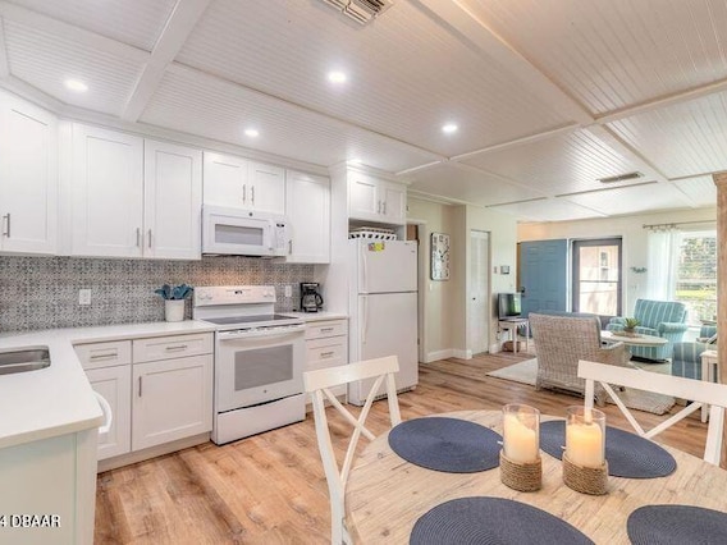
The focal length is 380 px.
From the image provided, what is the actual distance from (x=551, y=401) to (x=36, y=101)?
15.9 ft

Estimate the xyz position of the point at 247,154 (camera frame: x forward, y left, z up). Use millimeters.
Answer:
(3364, 1012, 1037)

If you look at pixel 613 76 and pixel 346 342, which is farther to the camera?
pixel 346 342

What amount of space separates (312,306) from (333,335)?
440mm

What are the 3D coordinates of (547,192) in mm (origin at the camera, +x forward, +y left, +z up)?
(4889, -2365, 1030)

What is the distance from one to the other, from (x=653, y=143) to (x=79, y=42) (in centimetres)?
394

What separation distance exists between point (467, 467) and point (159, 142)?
3035 millimetres

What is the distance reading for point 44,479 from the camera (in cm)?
102

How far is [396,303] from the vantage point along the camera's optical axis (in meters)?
4.03

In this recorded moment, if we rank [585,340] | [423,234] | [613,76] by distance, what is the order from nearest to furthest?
[613,76] < [585,340] < [423,234]

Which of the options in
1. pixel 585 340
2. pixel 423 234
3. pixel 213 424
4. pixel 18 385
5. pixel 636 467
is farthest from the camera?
pixel 423 234

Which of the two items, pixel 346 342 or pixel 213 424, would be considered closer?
pixel 213 424

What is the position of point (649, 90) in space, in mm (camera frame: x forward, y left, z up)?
(2244, -1696, 1081)

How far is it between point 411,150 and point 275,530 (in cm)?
287

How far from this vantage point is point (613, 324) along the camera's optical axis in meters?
5.85

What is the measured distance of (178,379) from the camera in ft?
8.90

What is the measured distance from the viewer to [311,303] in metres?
3.99

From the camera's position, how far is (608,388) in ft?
5.50

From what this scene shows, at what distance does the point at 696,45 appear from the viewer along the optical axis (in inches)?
70.9

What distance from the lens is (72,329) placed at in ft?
8.82

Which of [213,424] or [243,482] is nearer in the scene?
[243,482]

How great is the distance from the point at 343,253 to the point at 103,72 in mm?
2328

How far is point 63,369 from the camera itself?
62.5 inches
